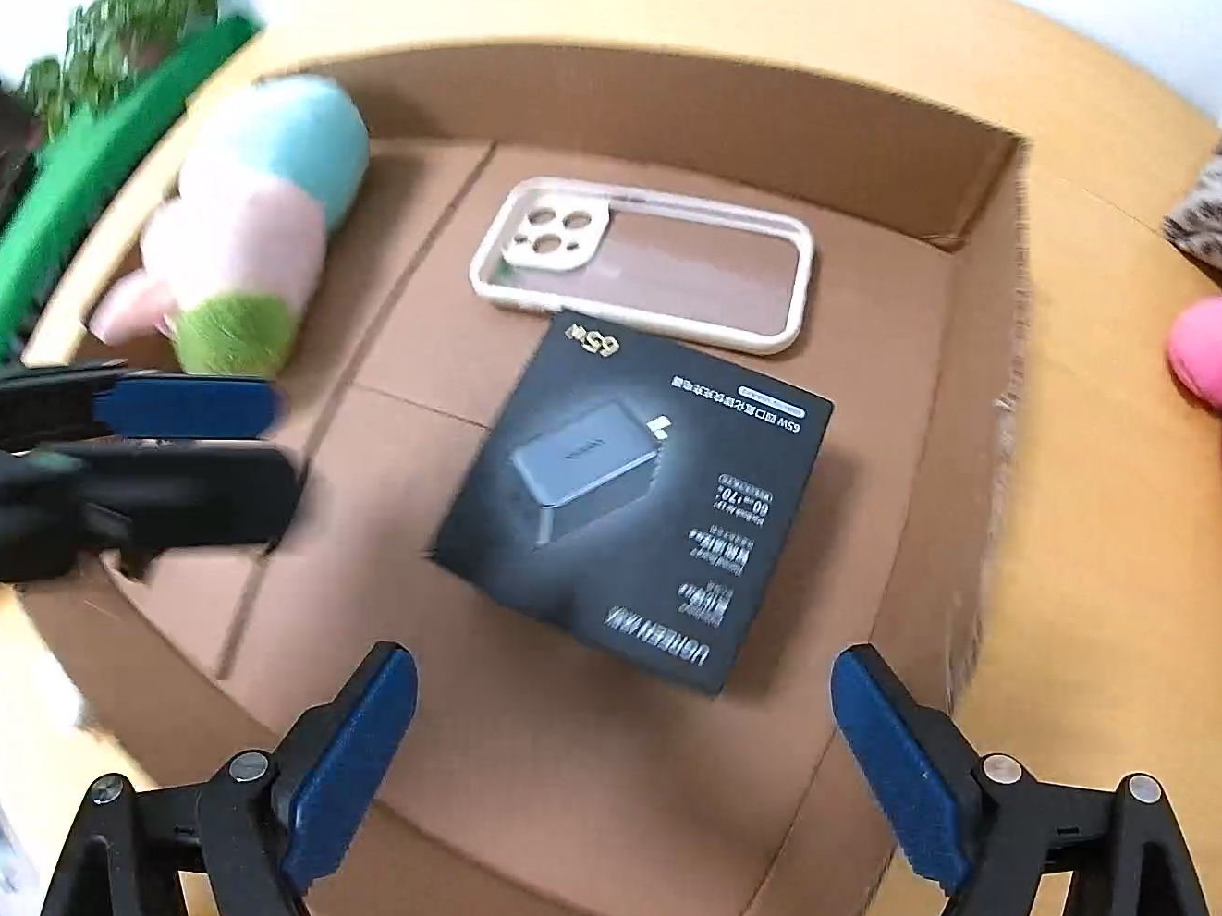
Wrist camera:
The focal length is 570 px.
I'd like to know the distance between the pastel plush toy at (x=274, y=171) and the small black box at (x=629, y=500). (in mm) 225
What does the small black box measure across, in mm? 90
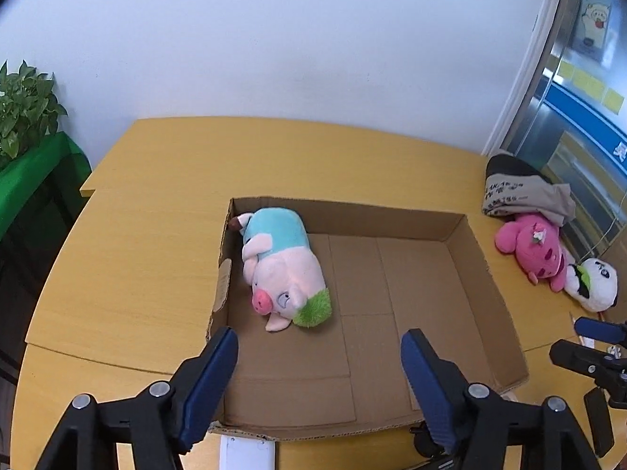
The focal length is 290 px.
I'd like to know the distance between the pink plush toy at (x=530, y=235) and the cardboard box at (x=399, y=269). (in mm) 337
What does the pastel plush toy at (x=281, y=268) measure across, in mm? 100
